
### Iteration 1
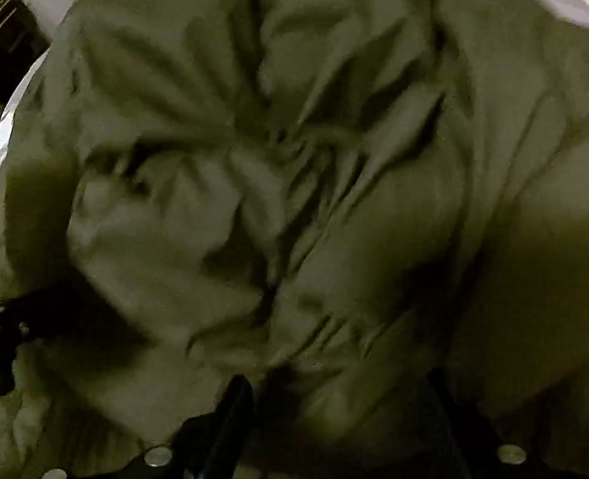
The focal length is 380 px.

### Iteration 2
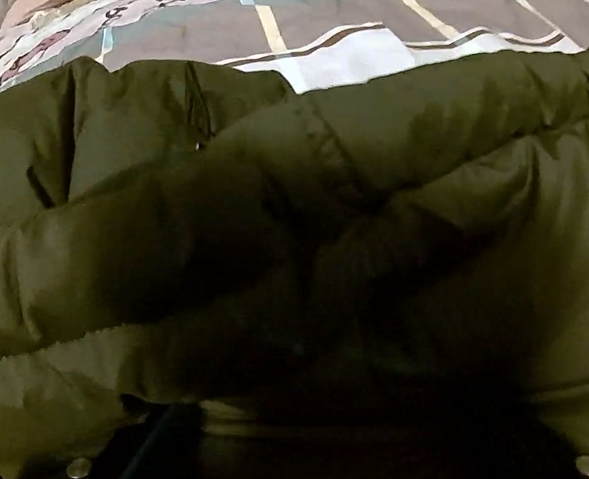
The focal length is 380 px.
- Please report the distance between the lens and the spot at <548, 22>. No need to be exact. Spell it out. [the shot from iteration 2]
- Three hundred fifty-four millimetres.
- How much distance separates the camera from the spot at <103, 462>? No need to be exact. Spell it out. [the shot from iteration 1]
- One hundred seventy-six millimetres.

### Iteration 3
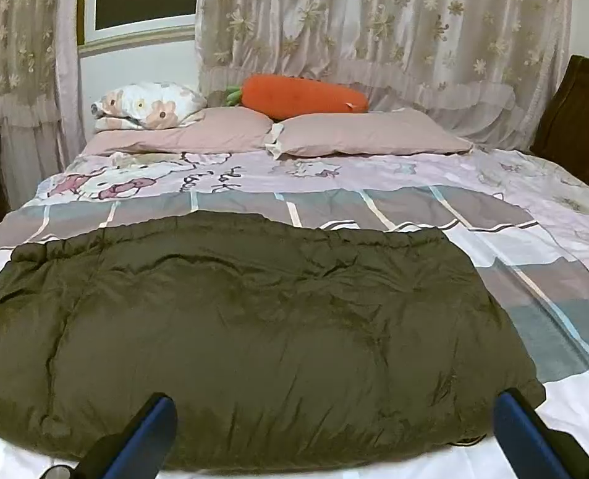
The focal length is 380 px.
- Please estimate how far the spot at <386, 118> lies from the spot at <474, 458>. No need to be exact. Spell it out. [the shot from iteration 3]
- One thousand two hundred fifty-four millimetres.
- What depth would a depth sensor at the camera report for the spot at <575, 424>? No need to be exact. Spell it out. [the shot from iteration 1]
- One hundred thirteen millimetres.
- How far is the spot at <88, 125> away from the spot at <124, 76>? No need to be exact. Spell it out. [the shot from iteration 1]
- Twenty-three millimetres.
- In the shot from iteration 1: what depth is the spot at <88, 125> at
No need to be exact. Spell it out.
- One hundred twenty-eight millimetres.
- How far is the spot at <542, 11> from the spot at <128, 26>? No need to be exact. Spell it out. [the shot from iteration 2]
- Five hundred seventy-one millimetres.
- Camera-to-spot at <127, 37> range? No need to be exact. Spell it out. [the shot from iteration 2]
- Four hundred eighteen millimetres.
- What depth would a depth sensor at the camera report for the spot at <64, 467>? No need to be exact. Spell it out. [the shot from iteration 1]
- One hundred eighty millimetres.
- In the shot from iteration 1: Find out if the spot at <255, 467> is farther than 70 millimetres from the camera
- Yes.
